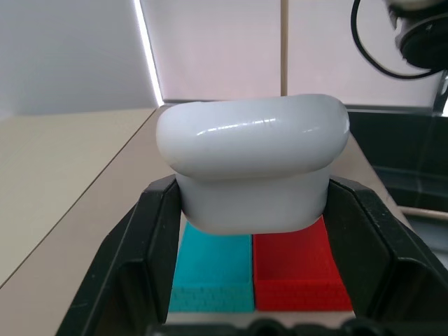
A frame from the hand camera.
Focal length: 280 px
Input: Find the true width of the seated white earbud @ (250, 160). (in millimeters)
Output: 44 millimeters.
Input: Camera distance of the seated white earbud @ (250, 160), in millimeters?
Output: 73 millimeters.
